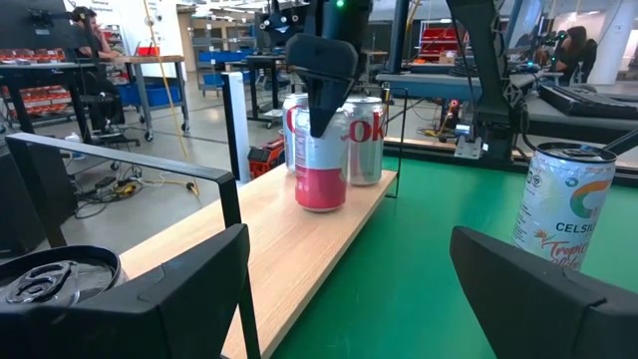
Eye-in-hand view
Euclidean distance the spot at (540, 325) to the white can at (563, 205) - 232 millimeters.
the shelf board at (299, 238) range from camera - 356 millimeters.
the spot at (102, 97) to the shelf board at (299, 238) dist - 3404 millimeters.
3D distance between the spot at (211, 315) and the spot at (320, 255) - 254 millimeters.
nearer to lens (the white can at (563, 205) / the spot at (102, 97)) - The white can at (563, 205).
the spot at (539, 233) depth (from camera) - 270 millimeters.
